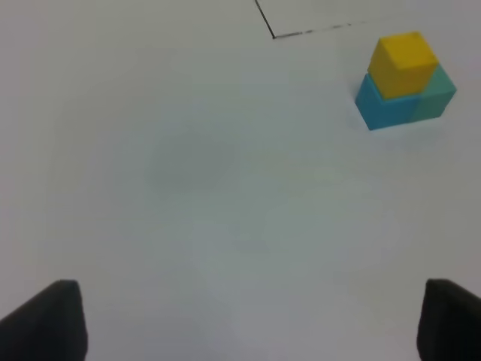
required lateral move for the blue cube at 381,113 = right
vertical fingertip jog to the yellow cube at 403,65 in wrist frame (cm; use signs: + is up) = 1.3
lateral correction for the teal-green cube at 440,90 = right
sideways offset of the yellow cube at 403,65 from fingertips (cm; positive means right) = 13.7
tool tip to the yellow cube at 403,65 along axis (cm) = 30.8
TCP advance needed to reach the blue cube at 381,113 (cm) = 33.0
